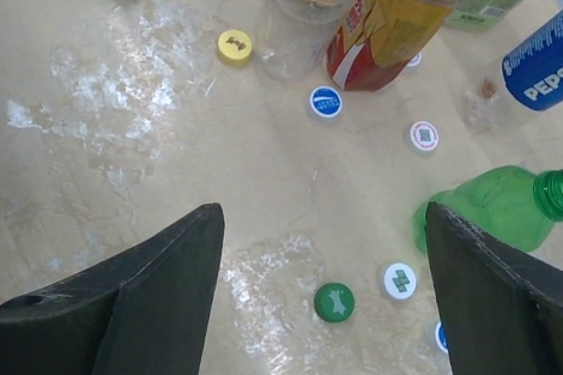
In the image, does the gripper appear to the left of the yellow cap @ (x=235, y=43)?
Answer:
No
what's the camera-frame offset from the yellow cap @ (x=235, y=43) to the green bottle @ (x=514, y=204) (left/right, up/down, forward/back)? (Unit: inches)
Answer:
Right by 7.8 inches, down by 5.0 inches and back by 3.8 inches
Determine whether the gripper fingers lie to the left or right of the white cap @ (x=397, y=277) in image coordinates.
Answer:
Left
From the camera's view, to reach the green cap @ (x=333, y=301), which way must the yellow cap @ (x=235, y=43) travel horizontally?
Answer:
Right
If the robot picked up the green cap @ (x=333, y=301), which way would it have to carry it in the image to reach the green bottle, down or up?
Answer:
Up
